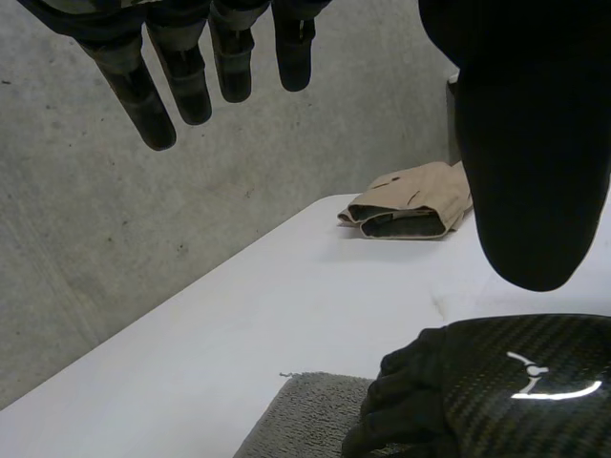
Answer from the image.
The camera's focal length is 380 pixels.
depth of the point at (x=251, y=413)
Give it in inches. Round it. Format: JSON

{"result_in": 15}

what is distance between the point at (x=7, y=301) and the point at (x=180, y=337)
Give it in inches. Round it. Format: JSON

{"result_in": 10}

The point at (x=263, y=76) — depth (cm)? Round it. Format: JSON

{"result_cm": 89}

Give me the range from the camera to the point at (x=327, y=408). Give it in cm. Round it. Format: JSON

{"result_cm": 32}

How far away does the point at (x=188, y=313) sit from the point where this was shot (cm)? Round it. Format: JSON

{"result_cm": 64}

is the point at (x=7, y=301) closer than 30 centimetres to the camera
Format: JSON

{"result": false}

